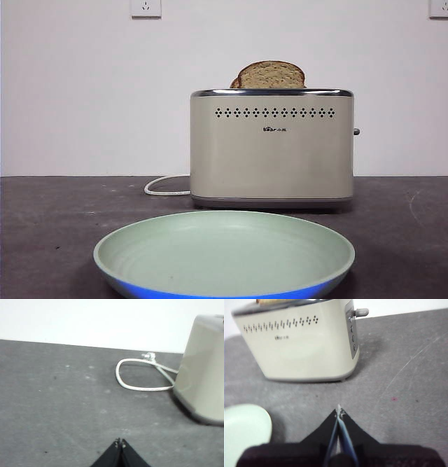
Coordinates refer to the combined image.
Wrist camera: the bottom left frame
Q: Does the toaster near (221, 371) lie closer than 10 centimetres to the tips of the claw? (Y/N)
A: N.
